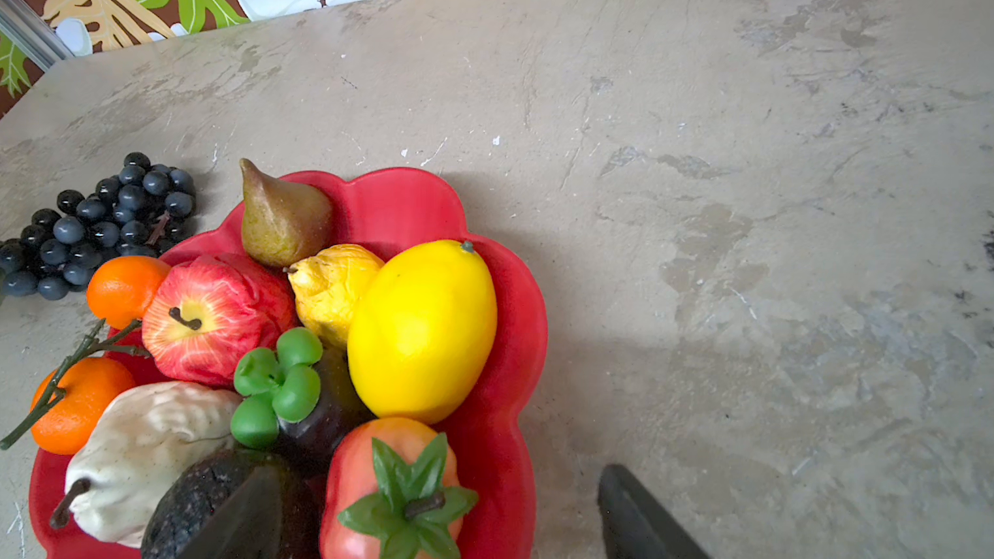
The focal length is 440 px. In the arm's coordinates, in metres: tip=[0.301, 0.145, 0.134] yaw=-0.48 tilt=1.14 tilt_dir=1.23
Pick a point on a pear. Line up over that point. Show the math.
Pear: pixel (286, 229)
Going straight down, the gripper lands at: (493, 535)
Gap right in the picture ≈ -0.096 m
Gap up in the picture ≈ 0.133 m
Picture right, in the arm's axes = (cos(yaw), sin(yaw)) = (cos(-0.48), sin(-0.48)) = (0.887, -0.462)
Picture up, in the arm's axes = (-sin(yaw), cos(yaw)) = (0.462, 0.887)
Move = gap right * picture right + gap up * picture up = -0.096 * (0.887, -0.462) + 0.133 * (0.462, 0.887) = (-0.024, 0.162) m
Target = tip + move = (0.301, 0.145) + (-0.024, 0.162) = (0.277, 0.307) m
Length of the move = sqrt((-0.024)^2 + 0.162^2) = 0.164 m
Lined up before the move (within 0.02 m)? 0.164 >= 0.02, so no
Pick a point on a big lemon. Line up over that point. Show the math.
Big lemon: pixel (425, 313)
Going straight down, the gripper lands at: (493, 535)
Gap right in the picture ≈ -0.017 m
Gap up in the picture ≈ 0.071 m
Picture right, in the arm's axes = (cos(yaw), sin(yaw)) = (cos(-0.48), sin(-0.48)) = (0.887, -0.462)
Picture up, in the arm's axes = (-sin(yaw), cos(yaw)) = (0.462, 0.887)
Move = gap right * picture right + gap up * picture up = -0.017 * (0.887, -0.462) + 0.071 * (0.462, 0.887) = (0.018, 0.071) m
Target = tip + move = (0.301, 0.145) + (0.018, 0.071) = (0.319, 0.216) m
Length of the move = sqrt(0.018^2 + 0.071^2) = 0.073 m
Lined up before the move (within 0.02 m)? 0.073 >= 0.02, so no
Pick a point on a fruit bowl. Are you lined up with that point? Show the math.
Fruit bowl: pixel (399, 207)
Going straight down, the gripper lands at: (493, 535)
Gap right in the picture ≈ -0.043 m
Gap up in the picture ≈ 0.156 m
Picture right, in the arm's axes = (cos(yaw), sin(yaw)) = (cos(-0.48), sin(-0.48)) = (0.887, -0.462)
Picture up, in the arm's axes = (-sin(yaw), cos(yaw)) = (0.462, 0.887)
Move = gap right * picture right + gap up * picture up = -0.043 * (0.887, -0.462) + 0.156 * (0.462, 0.887) = (0.034, 0.158) m
Target = tip + move = (0.301, 0.145) + (0.034, 0.158) = (0.335, 0.303) m
Length of the move = sqrt(0.034^2 + 0.158^2) = 0.162 m
Lined up (within 0.02 m)? 0.162 >= 0.02, so no
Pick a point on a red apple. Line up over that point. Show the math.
Red apple: pixel (221, 311)
Going straight down, the gripper lands at: (493, 535)
Gap right in the picture ≈ -0.122 m
Gap up in the picture ≈ 0.090 m
Picture right, in the arm's axes = (cos(yaw), sin(yaw)) = (cos(-0.48), sin(-0.48)) = (0.887, -0.462)
Picture up, in the arm's axes = (-sin(yaw), cos(yaw)) = (0.462, 0.887)
Move = gap right * picture right + gap up * picture up = -0.122 * (0.887, -0.462) + 0.090 * (0.462, 0.887) = (-0.067, 0.136) m
Target = tip + move = (0.301, 0.145) + (-0.067, 0.136) = (0.234, 0.281) m
Length of the move = sqrt((-0.067)^2 + 0.136^2) = 0.152 m
Lined up before the move (within 0.02 m)? 0.152 >= 0.02, so no
